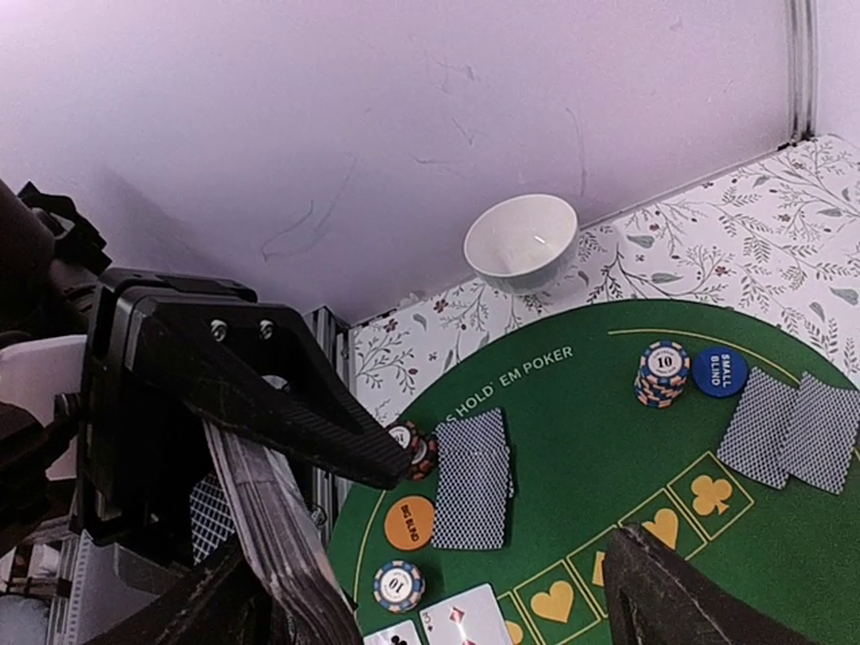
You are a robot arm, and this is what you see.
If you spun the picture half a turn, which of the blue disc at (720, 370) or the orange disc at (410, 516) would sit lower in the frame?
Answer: the blue disc
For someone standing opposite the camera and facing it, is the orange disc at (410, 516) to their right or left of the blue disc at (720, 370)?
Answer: right
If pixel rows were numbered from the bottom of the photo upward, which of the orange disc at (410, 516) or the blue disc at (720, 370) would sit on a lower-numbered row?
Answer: the orange disc
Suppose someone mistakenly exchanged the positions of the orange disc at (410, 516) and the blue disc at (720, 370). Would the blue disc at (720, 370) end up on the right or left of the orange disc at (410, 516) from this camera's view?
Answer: left
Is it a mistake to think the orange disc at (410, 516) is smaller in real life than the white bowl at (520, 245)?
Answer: no
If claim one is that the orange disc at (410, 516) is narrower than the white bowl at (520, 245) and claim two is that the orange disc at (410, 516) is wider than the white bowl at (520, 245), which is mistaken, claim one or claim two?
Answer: claim two
